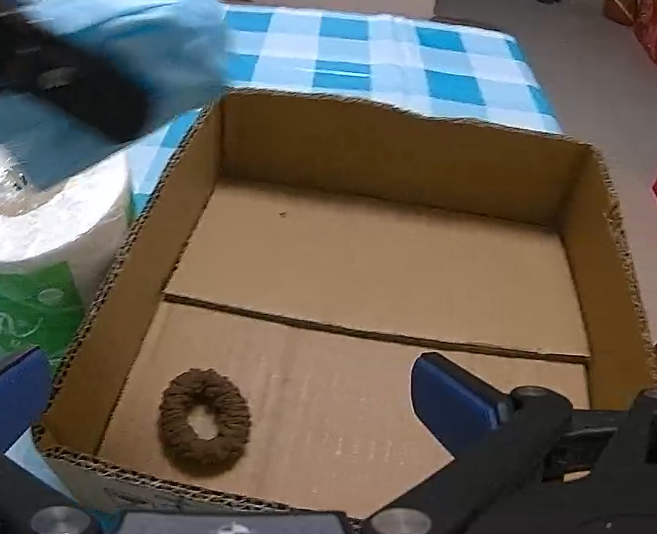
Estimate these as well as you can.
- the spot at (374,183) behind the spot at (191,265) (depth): 2 inches
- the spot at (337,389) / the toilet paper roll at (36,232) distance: 6 inches
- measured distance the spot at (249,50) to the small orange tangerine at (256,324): not found
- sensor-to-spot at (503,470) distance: 3 inches
